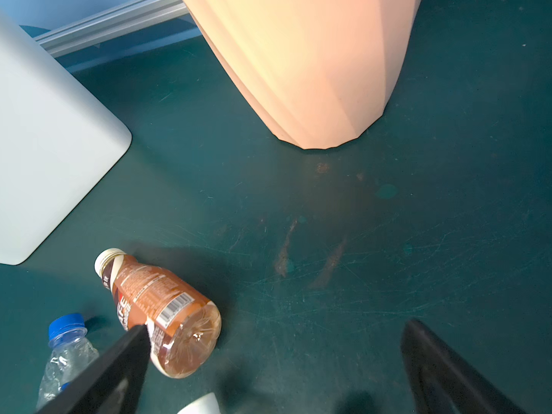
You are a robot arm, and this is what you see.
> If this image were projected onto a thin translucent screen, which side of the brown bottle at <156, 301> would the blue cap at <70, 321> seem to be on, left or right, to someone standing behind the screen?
right
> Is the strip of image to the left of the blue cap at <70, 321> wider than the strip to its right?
no
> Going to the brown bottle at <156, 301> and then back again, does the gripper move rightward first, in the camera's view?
no
